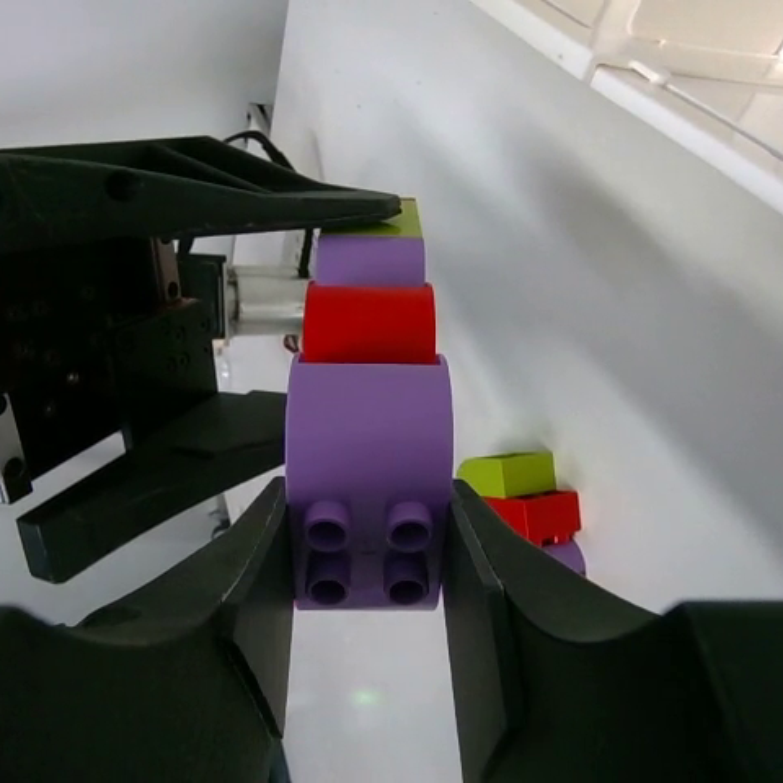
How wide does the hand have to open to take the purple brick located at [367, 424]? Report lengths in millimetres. I'd estimate 32 mm.
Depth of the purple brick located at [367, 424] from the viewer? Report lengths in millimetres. Close to 124 mm.
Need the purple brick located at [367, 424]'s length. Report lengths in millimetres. My estimate is 52 mm.
